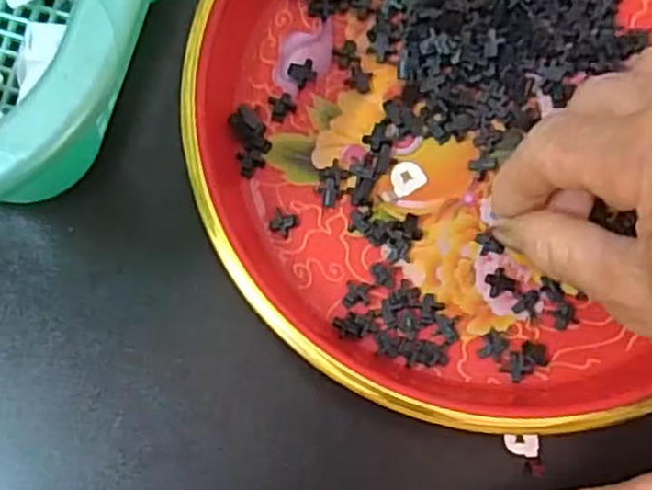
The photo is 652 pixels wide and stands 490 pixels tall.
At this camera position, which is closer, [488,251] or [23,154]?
[23,154]

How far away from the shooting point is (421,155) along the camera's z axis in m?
0.279

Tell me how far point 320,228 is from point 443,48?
78mm

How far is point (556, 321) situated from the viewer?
0.866 feet

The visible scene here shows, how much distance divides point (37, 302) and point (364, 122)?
14.0 centimetres

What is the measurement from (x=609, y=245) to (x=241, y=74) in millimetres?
144

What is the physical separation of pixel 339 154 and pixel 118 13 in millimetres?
112

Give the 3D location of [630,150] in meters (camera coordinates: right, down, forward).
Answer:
(0.076, -0.023, 0.193)

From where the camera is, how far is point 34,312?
0.883 ft

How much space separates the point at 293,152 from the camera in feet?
0.911

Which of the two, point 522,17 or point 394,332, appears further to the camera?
point 522,17

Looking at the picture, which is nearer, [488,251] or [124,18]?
[124,18]

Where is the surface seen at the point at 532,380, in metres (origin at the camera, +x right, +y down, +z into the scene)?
(0.073, 0.048, 0.259)

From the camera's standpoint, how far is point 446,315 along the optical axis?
0.863 feet

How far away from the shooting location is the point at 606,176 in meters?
0.202

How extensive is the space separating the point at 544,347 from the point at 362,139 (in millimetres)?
100

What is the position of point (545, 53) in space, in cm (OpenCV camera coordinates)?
(8.0, -6.8, 28.4)

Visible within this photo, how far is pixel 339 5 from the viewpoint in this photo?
0.289 metres

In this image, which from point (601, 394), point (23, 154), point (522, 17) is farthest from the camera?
point (522, 17)

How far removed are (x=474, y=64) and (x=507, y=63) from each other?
1.2cm

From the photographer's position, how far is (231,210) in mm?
266

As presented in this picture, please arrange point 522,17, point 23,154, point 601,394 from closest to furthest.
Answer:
point 23,154 < point 601,394 < point 522,17

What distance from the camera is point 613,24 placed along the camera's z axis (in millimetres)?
289
